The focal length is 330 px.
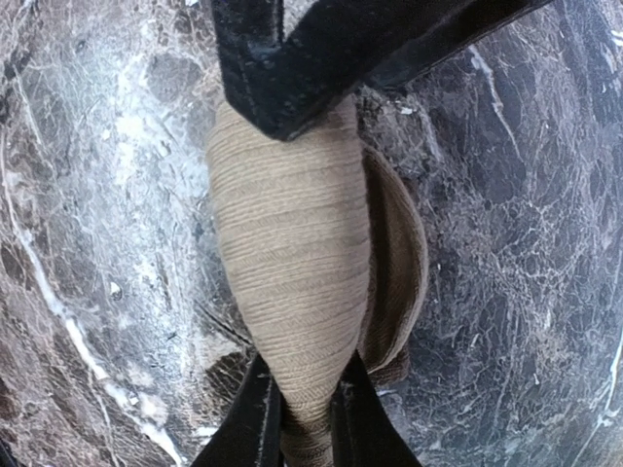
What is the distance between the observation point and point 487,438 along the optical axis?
117 mm

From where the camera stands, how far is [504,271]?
0.106 metres

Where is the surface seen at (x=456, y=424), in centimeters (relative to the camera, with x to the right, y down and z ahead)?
(6.4, 7.9, 11.3)

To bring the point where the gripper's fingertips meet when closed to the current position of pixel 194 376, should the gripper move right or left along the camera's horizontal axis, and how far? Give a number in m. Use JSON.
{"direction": "left", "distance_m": 0.036}

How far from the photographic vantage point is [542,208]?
0.345ft

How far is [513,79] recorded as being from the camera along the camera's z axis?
3.87 inches

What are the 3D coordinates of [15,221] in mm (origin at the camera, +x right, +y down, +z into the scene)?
(-99, -5, 86)

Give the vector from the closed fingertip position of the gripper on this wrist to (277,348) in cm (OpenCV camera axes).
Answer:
(-0.6, -0.8, -2.0)

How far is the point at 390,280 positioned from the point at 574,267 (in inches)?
3.82

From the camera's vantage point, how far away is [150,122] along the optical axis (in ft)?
0.289

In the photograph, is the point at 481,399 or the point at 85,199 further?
the point at 481,399

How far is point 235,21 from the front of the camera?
4.3cm

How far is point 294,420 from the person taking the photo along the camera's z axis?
0.061m

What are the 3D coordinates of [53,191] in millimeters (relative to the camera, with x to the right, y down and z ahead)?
(-80, -14, 87)

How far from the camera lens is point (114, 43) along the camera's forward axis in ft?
0.273

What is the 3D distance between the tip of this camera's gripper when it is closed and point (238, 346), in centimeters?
2.8

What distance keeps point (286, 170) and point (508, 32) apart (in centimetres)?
11.2

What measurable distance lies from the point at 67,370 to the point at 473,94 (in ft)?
0.569

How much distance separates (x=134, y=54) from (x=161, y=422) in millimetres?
124

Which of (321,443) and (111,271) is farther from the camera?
(111,271)

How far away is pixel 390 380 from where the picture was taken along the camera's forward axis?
106 mm

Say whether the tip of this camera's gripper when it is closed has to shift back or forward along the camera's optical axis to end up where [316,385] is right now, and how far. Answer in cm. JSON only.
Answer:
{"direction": "back", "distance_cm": 2.0}

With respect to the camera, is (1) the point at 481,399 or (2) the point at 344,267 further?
(1) the point at 481,399

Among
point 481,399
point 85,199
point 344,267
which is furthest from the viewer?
point 481,399

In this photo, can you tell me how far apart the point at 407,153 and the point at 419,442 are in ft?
0.364

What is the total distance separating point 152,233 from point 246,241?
0.044 metres

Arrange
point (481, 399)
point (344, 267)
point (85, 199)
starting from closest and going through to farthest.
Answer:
point (344, 267)
point (85, 199)
point (481, 399)
